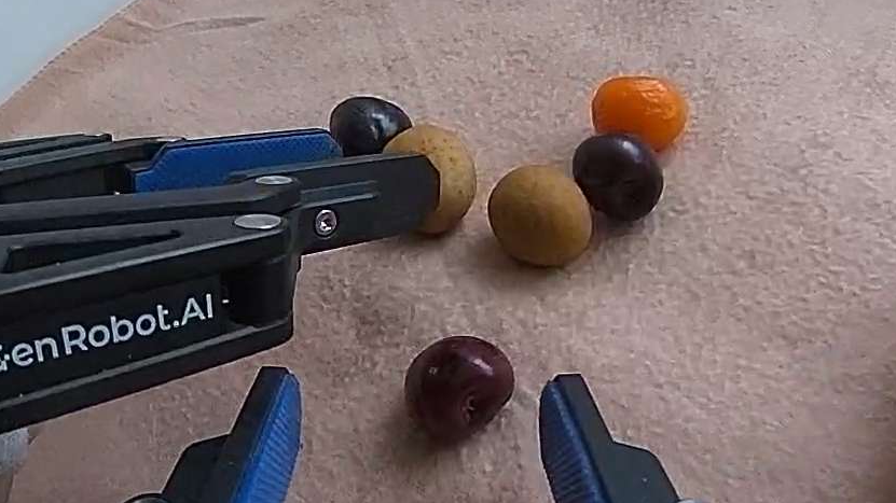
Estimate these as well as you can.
1. Tell me if the small dark plum at (459,383) would slide into a 0.4 inches opening without touching the sides.
nope
